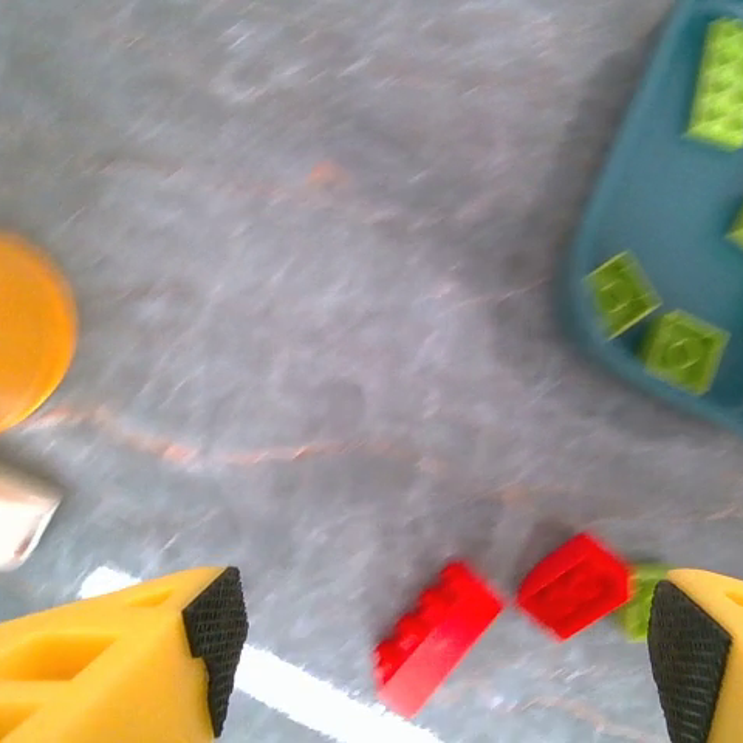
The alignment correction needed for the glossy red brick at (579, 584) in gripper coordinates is 62 millimetres to the right and 140 millimetres down.
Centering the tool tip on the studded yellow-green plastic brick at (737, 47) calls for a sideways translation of 155 millimetres to the right.
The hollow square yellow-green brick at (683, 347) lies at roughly 297 millimetres from the camera.
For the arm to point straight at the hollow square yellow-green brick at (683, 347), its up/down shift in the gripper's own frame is 46 millimetres down.
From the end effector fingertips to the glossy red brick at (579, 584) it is 210 millimetres.
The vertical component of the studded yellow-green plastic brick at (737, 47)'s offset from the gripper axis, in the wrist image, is 89 millimetres up.
